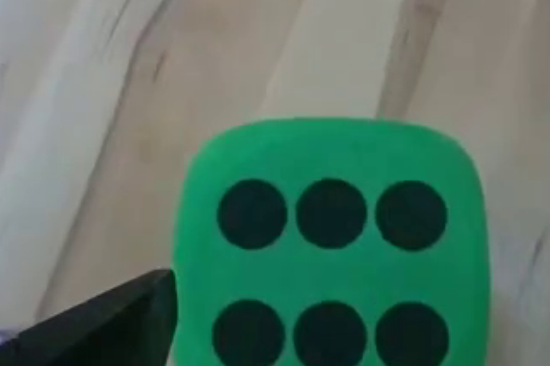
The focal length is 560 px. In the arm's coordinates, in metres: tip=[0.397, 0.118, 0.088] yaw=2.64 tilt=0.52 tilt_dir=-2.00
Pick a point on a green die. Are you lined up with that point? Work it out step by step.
Green die: pixel (330, 277)
Spot straight below the gripper: (373, 288)
Offset right in the picture ≈ -0.010 m
Offset up in the picture ≈ 0.002 m
Picture right, in the arm's axes = (cos(yaw), sin(yaw)) = (cos(2.64), sin(2.64)) = (-0.877, 0.481)
Picture up, in the arm's axes = (-sin(yaw), cos(yaw)) = (-0.481, -0.877)
Move = offset right × picture right + offset up × picture up = -0.010 × (-0.877, 0.481) + 0.002 × (-0.481, -0.877) = (0.008, -0.007) m
New position = tip + move = (0.397, 0.118) + (0.008, -0.007) = (0.405, 0.111) m
Length of the move = √(0.008² + (-0.007)²) = 0.011 m
Lined up (within 0.02 m)? 0.011 < 0.02, so yes
